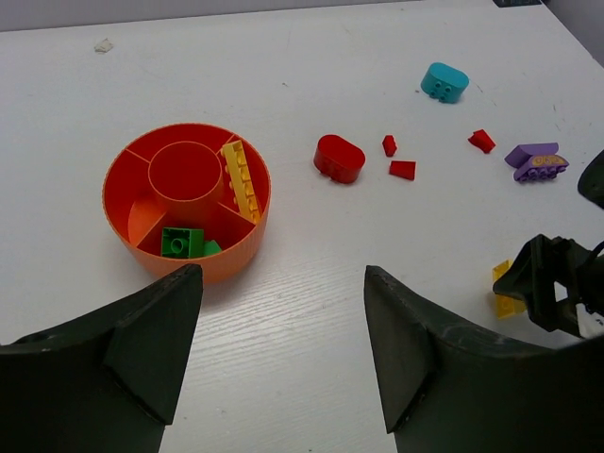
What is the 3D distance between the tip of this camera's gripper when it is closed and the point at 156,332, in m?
0.059

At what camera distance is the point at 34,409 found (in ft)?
0.191

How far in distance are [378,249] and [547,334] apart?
0.214 meters

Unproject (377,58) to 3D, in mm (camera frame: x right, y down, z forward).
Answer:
(134, -278, 595)

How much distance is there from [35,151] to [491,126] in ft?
2.048

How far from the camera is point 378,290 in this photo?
0.120 metres

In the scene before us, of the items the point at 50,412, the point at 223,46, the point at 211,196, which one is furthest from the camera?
the point at 223,46

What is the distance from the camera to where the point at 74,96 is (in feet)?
1.587

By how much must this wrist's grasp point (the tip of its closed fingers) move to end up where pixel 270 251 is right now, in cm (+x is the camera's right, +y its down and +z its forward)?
(-2.3, 0.7, 27.3)

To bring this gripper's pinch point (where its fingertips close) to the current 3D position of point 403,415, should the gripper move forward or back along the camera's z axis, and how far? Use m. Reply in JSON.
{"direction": "back", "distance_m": 0.057}

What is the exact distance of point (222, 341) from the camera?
37.2 centimetres

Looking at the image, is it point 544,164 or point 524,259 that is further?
point 544,164

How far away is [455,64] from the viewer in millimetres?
613

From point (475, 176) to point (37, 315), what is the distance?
548 mm

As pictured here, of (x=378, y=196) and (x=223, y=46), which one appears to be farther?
(x=223, y=46)

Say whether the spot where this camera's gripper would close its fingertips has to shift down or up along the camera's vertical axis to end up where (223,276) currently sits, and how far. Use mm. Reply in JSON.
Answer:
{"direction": "down", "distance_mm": 30}

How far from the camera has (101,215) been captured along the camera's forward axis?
0.415 meters

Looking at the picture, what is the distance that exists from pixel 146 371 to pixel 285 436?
0.291 meters

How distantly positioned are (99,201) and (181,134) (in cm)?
13.5

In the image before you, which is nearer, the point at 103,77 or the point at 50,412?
the point at 50,412

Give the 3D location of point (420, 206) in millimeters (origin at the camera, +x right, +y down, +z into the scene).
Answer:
(161, -31, 476)

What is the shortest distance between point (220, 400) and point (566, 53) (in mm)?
811

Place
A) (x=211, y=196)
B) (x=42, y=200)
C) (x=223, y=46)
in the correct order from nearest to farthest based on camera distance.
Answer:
(x=211, y=196), (x=42, y=200), (x=223, y=46)

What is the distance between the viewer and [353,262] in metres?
0.429

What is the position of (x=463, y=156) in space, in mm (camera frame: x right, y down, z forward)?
(240, -105, 524)

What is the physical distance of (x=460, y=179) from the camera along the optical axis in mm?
504

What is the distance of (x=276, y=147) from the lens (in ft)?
1.600
